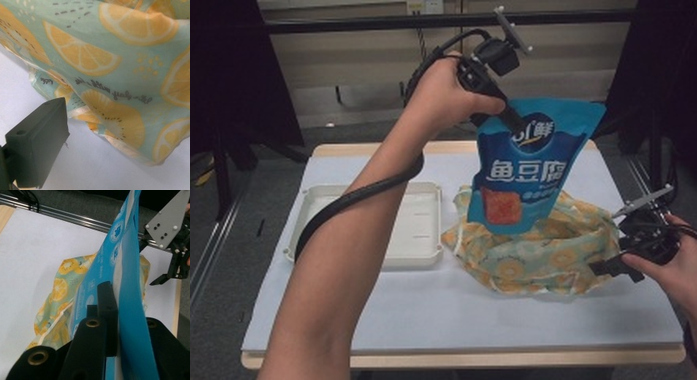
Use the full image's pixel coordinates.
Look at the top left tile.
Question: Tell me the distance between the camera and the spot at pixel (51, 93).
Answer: around 165 mm

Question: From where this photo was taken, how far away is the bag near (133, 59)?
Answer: around 62 mm

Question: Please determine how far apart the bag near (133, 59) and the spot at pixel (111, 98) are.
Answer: around 22 mm

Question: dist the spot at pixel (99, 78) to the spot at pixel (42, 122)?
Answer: around 30 mm

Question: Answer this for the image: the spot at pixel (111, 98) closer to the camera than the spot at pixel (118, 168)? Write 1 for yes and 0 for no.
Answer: 1

